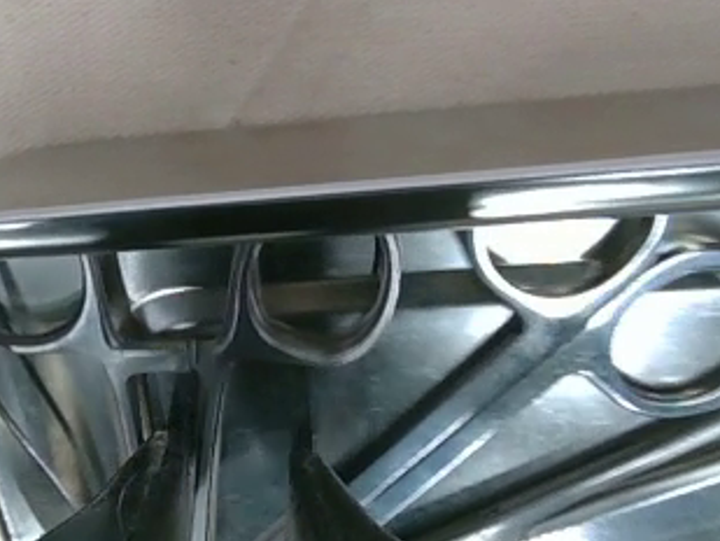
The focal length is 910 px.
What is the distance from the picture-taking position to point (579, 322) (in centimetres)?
13.2

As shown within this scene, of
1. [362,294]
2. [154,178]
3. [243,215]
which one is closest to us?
[243,215]

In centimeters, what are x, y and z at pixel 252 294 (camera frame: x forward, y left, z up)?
(12.9, 1.5, -0.4)

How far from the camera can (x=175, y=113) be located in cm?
12.3

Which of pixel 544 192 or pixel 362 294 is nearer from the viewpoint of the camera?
pixel 544 192

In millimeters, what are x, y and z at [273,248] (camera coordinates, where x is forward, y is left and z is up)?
(129, 12, 3)

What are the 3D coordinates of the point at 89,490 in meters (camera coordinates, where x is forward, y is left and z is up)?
(0.145, 0.045, -0.037)

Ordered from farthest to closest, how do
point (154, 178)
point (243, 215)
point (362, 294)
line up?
point (362, 294) → point (154, 178) → point (243, 215)

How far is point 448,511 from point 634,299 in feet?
0.153

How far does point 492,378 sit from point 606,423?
0.067ft

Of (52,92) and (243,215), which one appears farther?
(52,92)

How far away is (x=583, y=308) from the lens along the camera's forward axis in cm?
13.0

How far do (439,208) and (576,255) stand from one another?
1.87 inches

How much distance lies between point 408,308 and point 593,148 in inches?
1.31

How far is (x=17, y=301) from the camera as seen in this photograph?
12.9 cm

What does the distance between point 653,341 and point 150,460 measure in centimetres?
7.5

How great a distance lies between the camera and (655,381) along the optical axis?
0.140 m

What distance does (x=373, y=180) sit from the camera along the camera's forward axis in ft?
0.291

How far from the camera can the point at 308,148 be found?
0.378 ft

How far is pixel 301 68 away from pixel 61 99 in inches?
1.29

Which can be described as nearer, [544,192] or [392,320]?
[544,192]

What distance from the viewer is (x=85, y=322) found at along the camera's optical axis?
12.8 cm

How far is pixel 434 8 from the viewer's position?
0.120m
